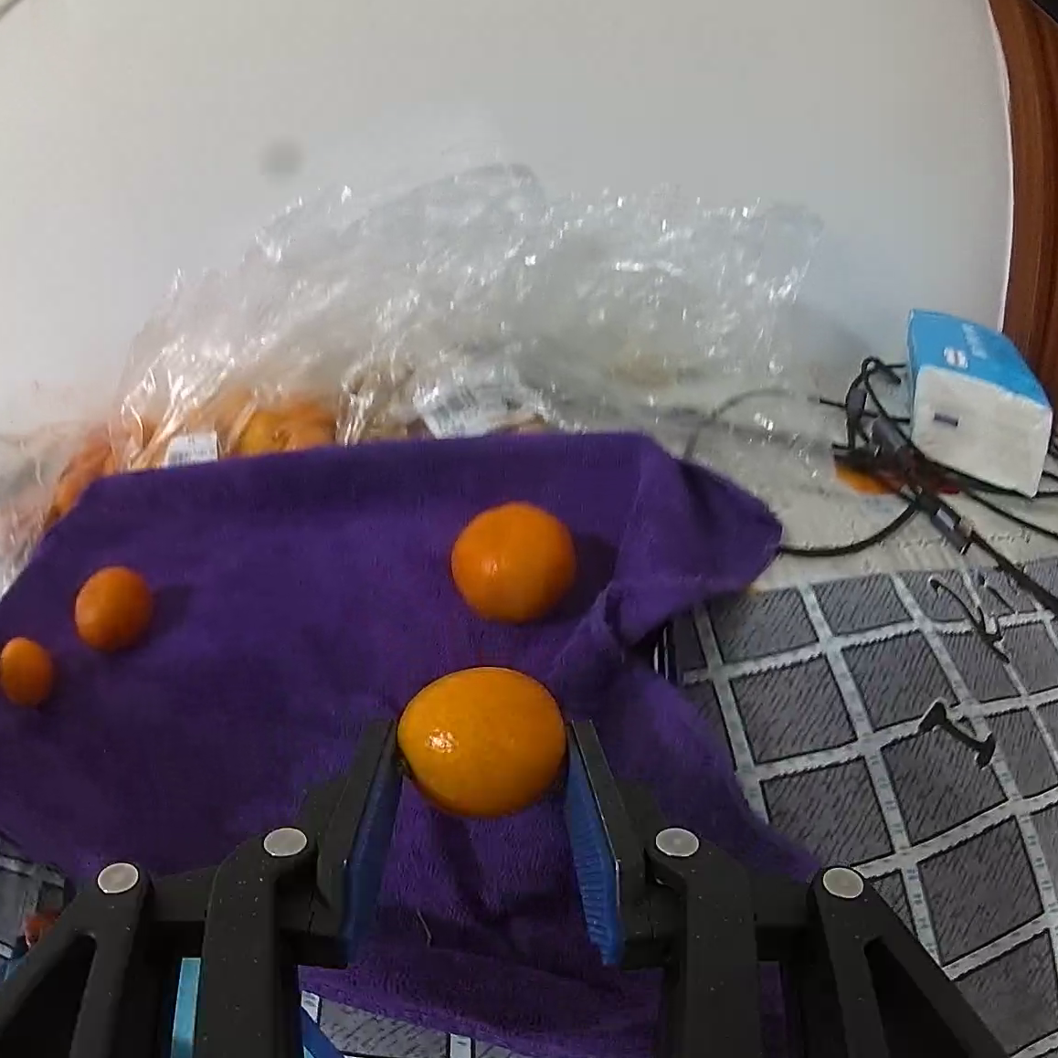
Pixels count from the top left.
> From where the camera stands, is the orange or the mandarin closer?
the orange
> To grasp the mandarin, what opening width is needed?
around 4.2 cm
